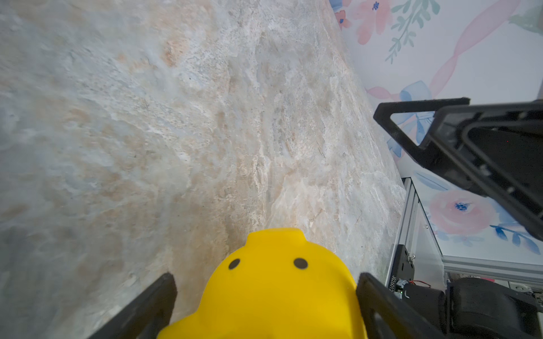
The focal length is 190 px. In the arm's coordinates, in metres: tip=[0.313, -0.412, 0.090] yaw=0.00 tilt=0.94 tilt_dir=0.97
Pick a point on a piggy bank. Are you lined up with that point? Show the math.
Piggy bank: at (278, 293)
Spot straight below the gripper: (267, 280)
Offset right in the picture ≈ -0.004 m
Offset up in the picture ≈ -0.002 m
Picture right, in the arm's axes = (cos(yaw), sin(yaw)) = (cos(0.00), sin(0.00)) = (1.000, 0.000)
Picture up, in the arm's axes = (-sin(yaw), cos(yaw)) = (0.000, 1.000)
Move = offset right × picture right + offset up × picture up = -0.004 × (1.000, 0.000) + (-0.002) × (0.000, 1.000) = (-0.004, -0.002) m
Goal = tip + move = (0.313, -0.412) + (-0.004, -0.002) = (0.309, -0.414) m
Length of the move = √((-0.004)² + (-0.002)²) = 0.004 m
Lined up (within 0.02 m)? 0.004 < 0.02, so yes
